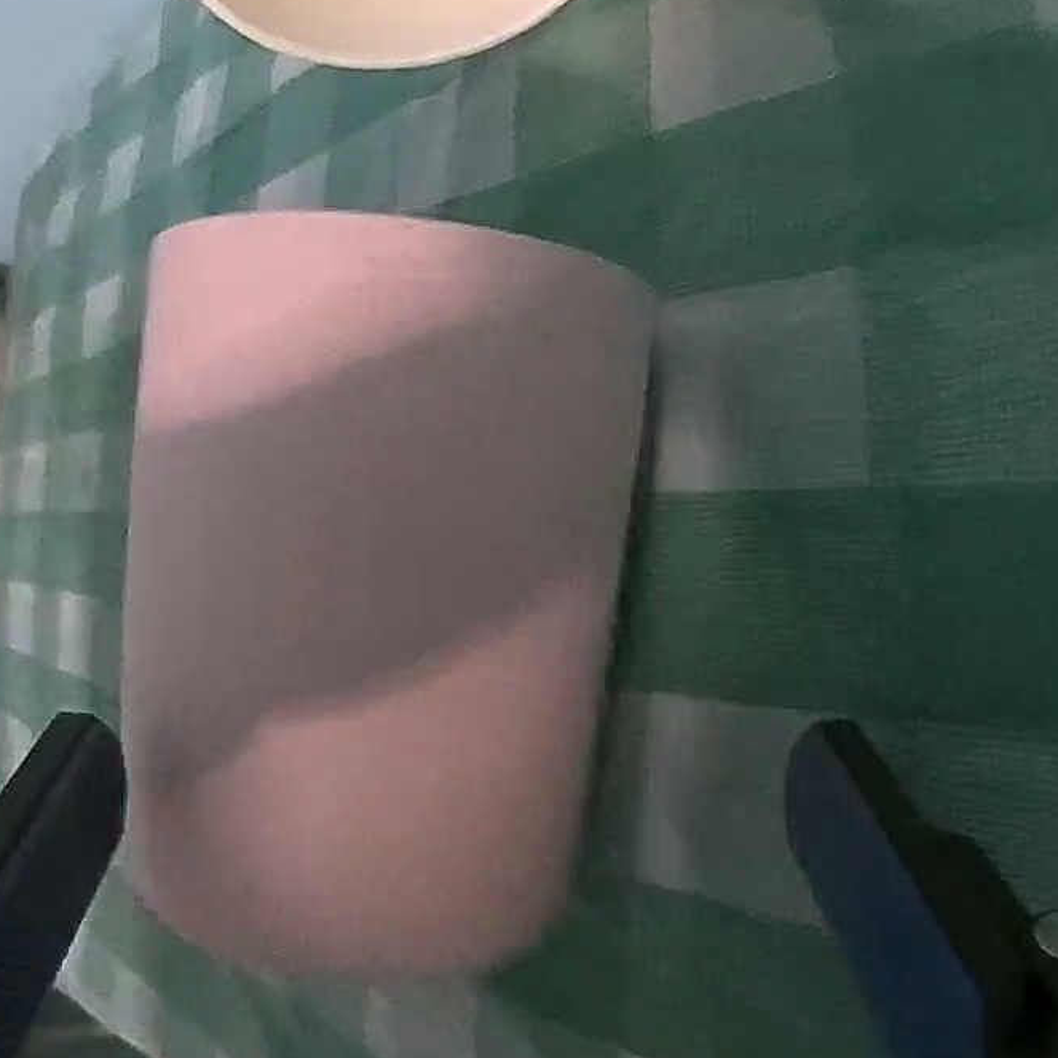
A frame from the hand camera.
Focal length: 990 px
For the cup at (377, 591), the width is 7 centimetres.
In camera coordinates, the cup at (377, 591) has a depth of 12 centimetres.
